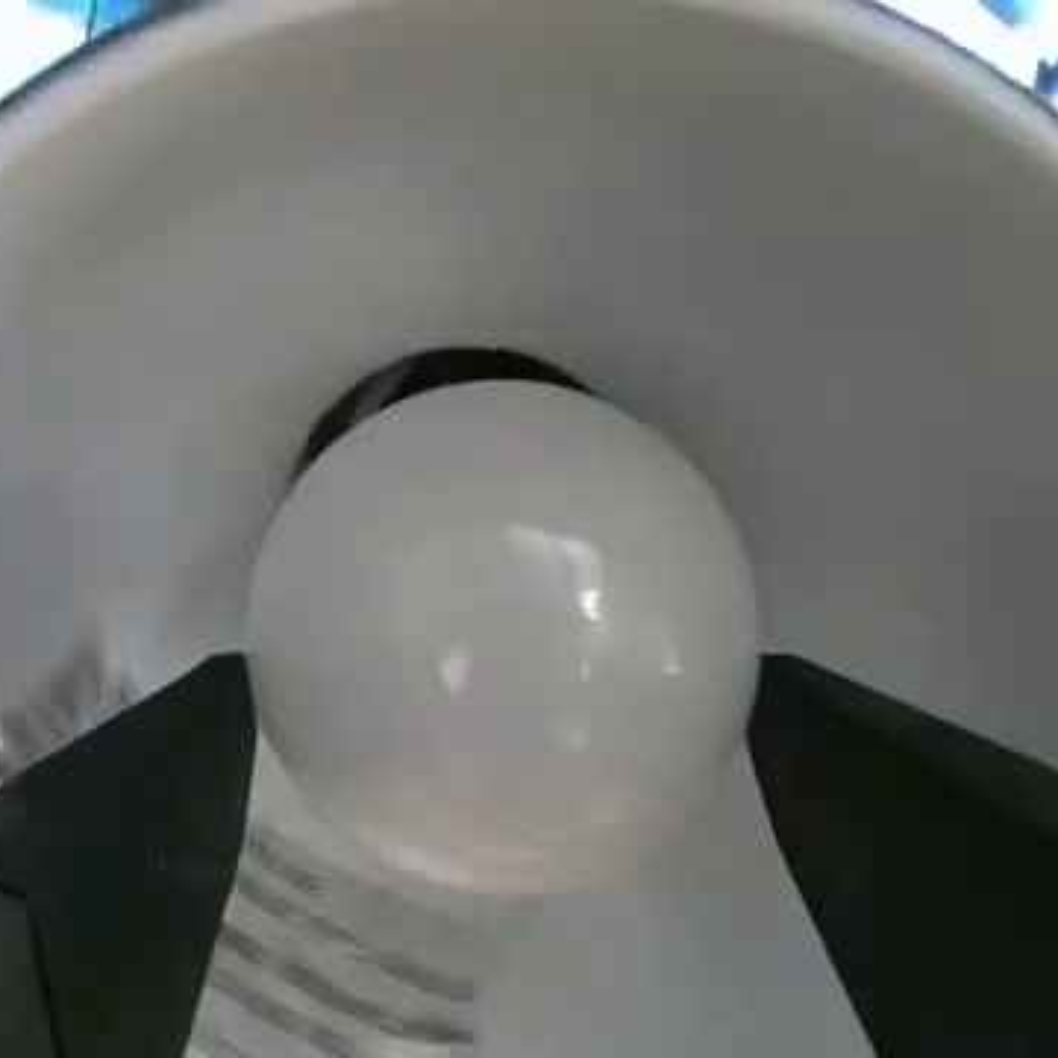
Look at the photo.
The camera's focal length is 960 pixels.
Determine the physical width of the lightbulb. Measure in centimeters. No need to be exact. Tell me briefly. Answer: About 5 centimeters.
